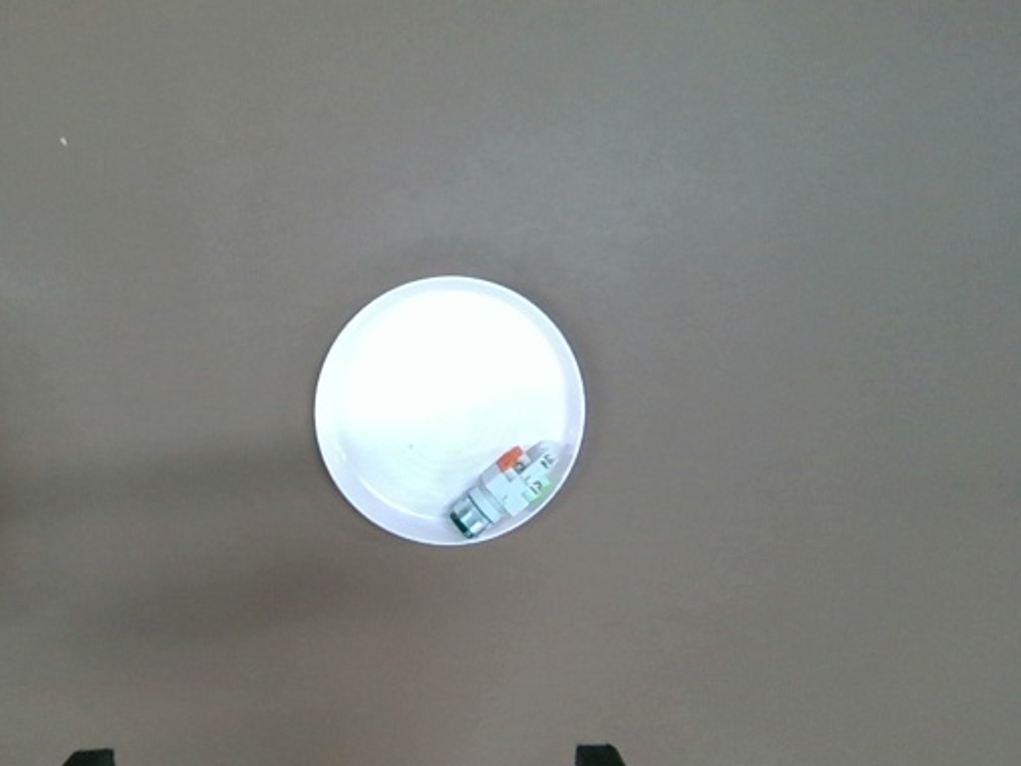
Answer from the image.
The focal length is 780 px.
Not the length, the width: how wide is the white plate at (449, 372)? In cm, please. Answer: 18.6cm
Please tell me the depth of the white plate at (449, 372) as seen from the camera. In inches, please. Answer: The white plate at (449, 372) sits about 21.4in away.
